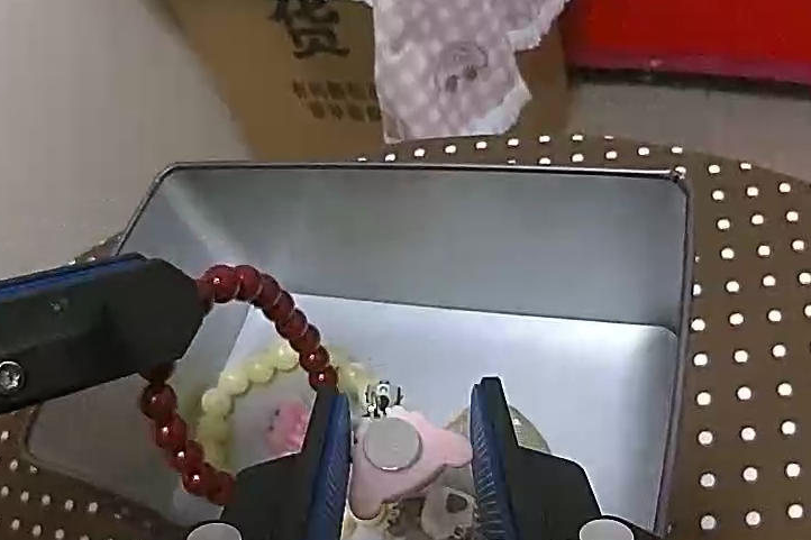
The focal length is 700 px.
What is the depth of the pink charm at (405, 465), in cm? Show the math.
True size ≈ 1.5 cm
Opposite edges: (379, 418), (420, 493)
Size in pixels = √((420 - 379)² + (493 - 418)²) = 85 px
Distance from the camera = focal length × true size / size in pixels = 700 × 1.5 / 85 = 12.4 cm
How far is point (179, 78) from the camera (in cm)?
98.2
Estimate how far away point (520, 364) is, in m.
0.199
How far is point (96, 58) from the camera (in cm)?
83.5
